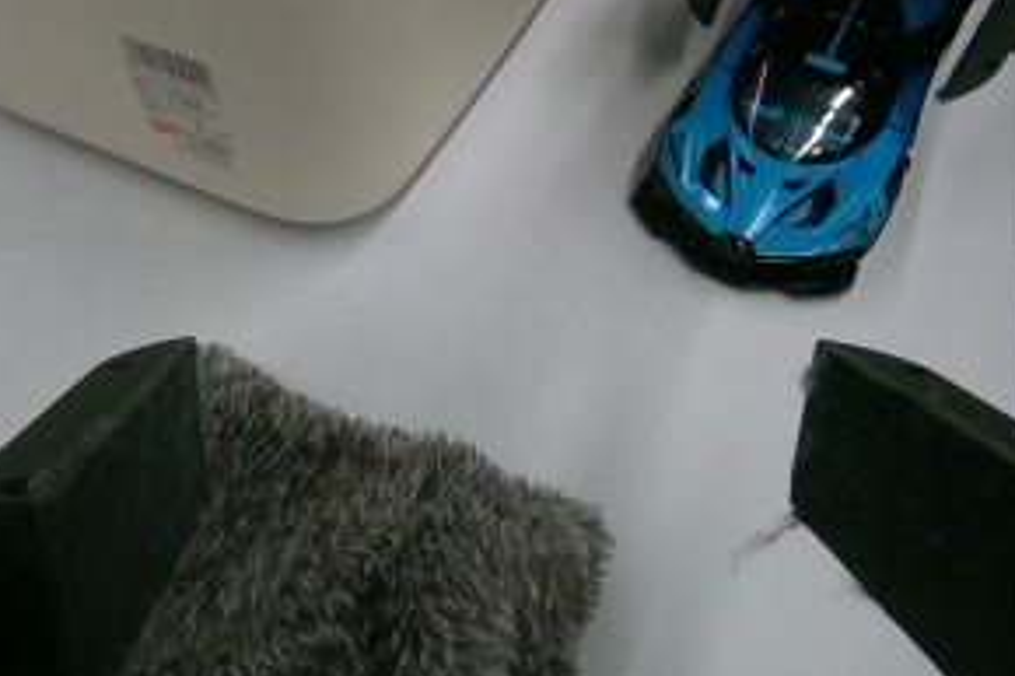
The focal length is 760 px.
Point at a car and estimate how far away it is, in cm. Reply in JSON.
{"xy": [764, 194], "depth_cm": 21.4}
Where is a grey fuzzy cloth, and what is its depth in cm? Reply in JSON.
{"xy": [376, 611], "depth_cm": 13.9}
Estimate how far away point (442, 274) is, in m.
0.22
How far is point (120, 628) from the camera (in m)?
0.08
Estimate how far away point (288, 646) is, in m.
0.14
